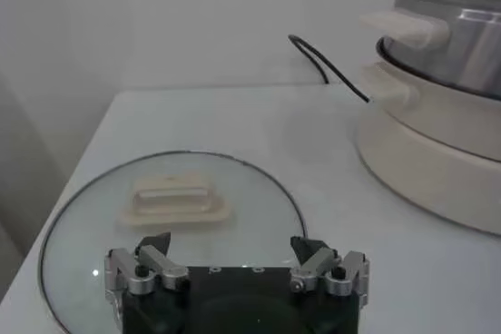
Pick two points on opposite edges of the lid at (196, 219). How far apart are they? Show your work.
Actual span ≈ 28.8 cm
Edge pixels: (39, 279), (282, 187)
Apparent span = √((282 - 39)² + (279 - 187)²) = 260 px
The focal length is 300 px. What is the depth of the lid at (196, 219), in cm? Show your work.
Depth = focal length · actual span / apparent span = 300 · 28.8 / 260 = 33.2 cm
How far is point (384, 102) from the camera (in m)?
0.329
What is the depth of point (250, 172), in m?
0.412
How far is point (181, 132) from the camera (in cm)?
50.2
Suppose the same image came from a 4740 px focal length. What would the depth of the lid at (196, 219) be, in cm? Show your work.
Depth = focal length · actual span / apparent span = 4740 · 28.8 / 260 = 525.0 cm
